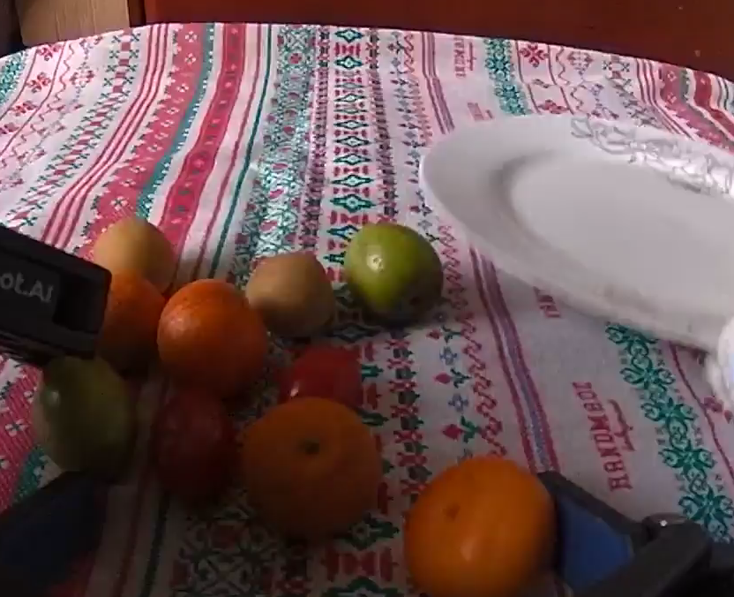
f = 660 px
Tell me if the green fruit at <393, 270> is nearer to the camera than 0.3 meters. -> yes
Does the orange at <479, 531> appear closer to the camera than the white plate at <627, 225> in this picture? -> yes
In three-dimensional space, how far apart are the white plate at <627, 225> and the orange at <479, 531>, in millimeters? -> 176 millimeters
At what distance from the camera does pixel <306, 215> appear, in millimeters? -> 252 millimeters
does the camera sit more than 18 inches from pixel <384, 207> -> no
